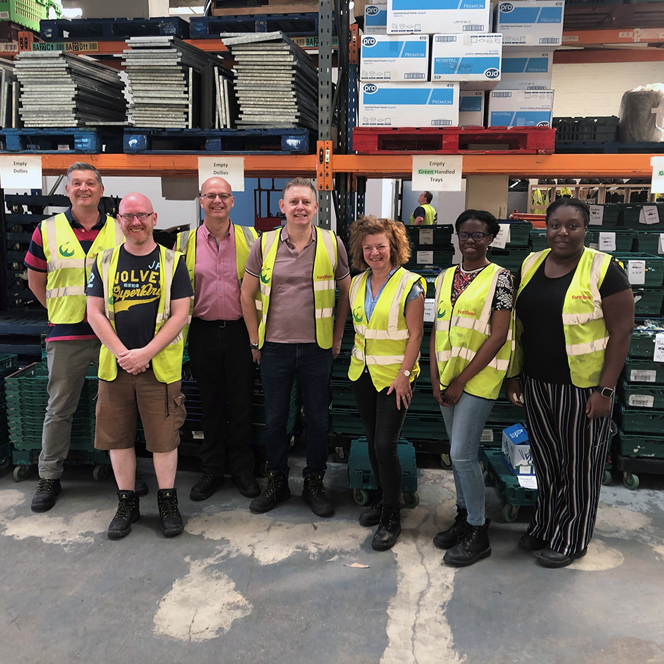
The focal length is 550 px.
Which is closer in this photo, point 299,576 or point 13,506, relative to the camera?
point 299,576

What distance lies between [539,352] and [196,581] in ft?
7.22

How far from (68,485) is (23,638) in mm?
1631

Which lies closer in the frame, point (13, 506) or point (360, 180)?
point (13, 506)

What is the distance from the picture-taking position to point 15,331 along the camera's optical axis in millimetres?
4574

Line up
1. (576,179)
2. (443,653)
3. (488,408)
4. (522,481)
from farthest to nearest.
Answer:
1. (576,179)
2. (522,481)
3. (488,408)
4. (443,653)

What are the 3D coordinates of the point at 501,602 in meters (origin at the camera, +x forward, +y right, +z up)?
(2.76, 0.85, -1.36)

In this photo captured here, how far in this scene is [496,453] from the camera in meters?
4.09

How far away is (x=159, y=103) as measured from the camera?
13.8 ft

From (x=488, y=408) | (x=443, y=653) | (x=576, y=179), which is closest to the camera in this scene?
(x=443, y=653)

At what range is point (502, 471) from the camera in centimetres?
376

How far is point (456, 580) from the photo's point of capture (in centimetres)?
295

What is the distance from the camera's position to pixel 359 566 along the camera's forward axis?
3066mm

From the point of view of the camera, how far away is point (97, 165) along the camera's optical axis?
4387mm

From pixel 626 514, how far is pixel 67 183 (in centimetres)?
426

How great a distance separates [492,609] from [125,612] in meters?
1.81

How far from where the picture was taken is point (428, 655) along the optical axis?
2.42 m

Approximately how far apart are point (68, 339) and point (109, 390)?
64 centimetres

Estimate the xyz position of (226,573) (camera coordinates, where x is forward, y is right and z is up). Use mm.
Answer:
(3010, -577, -1324)

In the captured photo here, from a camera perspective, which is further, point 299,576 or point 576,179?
point 576,179

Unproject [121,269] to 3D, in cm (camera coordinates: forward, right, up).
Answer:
(321, -123, 36)

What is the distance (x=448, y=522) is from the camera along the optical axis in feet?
11.7

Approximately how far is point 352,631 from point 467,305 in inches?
65.9
